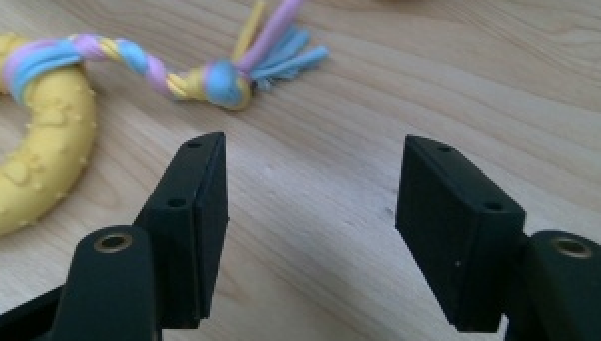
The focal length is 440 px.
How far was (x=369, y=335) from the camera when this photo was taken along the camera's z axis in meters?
0.129

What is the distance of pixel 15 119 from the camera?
5.77 inches

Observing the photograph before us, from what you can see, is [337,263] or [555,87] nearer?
[337,263]

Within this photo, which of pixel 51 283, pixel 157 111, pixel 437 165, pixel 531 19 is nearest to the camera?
pixel 437 165

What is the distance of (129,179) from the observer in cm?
14.1

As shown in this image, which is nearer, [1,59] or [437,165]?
[437,165]

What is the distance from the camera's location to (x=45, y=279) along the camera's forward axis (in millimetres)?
128

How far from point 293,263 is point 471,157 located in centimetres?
7.2

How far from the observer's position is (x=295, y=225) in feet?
0.459

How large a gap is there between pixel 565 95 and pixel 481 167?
0.155 feet

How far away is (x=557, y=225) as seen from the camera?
14.6 cm

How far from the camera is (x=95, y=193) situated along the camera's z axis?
139mm

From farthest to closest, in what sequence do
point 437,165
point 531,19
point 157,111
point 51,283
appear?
1. point 531,19
2. point 157,111
3. point 51,283
4. point 437,165

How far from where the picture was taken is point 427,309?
0.437 feet

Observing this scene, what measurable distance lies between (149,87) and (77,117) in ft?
0.104

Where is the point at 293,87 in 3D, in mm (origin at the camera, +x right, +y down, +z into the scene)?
(-3, -30, 159)

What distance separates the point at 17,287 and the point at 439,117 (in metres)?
0.148

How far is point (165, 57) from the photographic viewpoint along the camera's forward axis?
16.0cm

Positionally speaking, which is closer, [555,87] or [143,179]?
[143,179]

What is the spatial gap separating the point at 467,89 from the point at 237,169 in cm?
9.0

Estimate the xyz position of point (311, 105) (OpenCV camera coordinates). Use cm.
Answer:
(0.4, -2.3, 15.6)

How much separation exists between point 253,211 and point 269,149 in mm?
23

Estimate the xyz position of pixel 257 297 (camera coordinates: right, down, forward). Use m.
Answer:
(-0.013, 0.038, 0.131)
